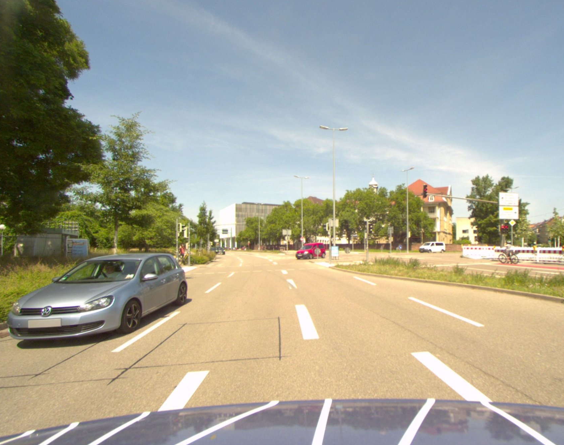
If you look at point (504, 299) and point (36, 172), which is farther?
point (36, 172)

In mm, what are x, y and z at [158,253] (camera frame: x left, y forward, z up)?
(18686, 51079, -5109)

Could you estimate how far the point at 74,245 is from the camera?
2663 centimetres

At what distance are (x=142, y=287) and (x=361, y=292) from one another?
6473 millimetres

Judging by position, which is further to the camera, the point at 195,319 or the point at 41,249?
the point at 41,249

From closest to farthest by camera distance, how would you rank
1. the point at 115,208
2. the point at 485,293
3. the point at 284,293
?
the point at 485,293 → the point at 284,293 → the point at 115,208

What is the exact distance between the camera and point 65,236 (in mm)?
27579

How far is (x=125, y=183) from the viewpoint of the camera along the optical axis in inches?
524

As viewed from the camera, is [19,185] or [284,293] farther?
[19,185]

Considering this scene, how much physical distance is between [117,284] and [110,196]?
5.81 metres

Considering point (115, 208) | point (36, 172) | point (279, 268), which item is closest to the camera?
point (115, 208)

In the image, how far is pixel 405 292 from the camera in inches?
360

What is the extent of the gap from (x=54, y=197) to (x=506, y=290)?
22.5 meters

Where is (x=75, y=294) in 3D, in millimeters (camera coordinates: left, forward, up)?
(3703, 6174, -1363)

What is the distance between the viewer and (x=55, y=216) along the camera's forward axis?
20.1 meters

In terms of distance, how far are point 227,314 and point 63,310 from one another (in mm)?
3321

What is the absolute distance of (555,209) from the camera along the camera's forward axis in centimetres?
2938

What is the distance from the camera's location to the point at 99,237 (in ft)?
168

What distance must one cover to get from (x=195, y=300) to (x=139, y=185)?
596 cm

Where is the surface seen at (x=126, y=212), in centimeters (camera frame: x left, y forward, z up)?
(593, 1322, 34)

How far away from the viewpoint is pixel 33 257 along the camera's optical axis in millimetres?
24830

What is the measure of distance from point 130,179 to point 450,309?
1215 cm

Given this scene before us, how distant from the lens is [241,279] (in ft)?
51.3
